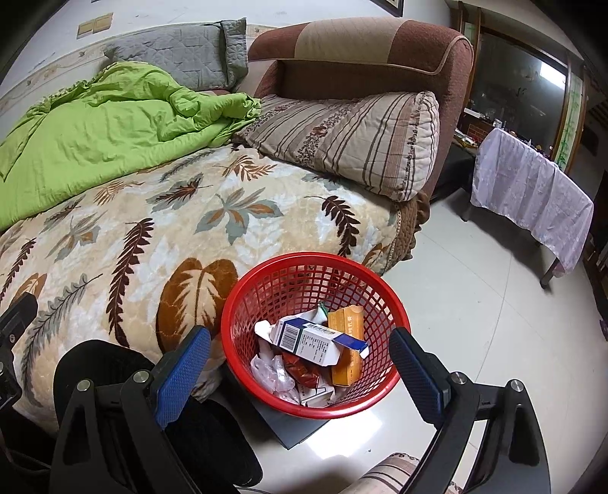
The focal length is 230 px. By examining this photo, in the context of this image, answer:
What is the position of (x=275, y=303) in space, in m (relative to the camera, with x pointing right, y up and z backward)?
(-0.035, -0.059, -0.337)

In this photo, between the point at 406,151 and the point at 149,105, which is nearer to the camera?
the point at 406,151

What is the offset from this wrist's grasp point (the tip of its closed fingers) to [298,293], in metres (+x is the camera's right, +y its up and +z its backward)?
(-0.003, -0.010, -0.220)

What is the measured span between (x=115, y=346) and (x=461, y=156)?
2116 mm

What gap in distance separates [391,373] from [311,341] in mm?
101

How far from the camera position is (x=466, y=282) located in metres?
0.949

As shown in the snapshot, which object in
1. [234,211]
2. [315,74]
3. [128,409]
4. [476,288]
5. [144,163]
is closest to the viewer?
[128,409]

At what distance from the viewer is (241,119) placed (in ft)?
2.151

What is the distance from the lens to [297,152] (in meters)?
0.547

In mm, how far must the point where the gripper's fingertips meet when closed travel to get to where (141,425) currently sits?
99

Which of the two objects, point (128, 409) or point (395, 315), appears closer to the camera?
point (128, 409)

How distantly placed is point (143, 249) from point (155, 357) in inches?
6.39

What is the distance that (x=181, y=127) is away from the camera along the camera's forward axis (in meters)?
0.589

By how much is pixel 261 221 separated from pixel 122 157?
54.1 centimetres

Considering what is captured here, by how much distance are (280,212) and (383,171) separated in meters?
0.224

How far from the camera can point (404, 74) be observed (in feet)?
1.372

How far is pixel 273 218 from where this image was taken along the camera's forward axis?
379mm

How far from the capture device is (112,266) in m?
0.262

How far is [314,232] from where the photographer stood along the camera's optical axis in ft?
1.220

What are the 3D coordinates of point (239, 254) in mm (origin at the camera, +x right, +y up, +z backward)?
(-84, 12, -318)

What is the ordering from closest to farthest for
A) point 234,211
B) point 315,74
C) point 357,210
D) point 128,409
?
point 128,409 → point 234,211 → point 357,210 → point 315,74

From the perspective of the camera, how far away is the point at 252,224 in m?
0.362

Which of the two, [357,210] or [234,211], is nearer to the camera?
[234,211]

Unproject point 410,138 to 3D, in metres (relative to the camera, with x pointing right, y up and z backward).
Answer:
(0.229, 0.256, -0.395)

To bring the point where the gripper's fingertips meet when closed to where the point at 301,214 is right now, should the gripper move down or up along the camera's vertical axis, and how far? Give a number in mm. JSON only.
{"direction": "up", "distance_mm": 119}

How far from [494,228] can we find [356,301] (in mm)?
1882

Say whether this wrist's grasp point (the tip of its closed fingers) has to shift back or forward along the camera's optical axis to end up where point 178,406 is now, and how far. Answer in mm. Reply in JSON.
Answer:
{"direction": "back", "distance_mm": 62}
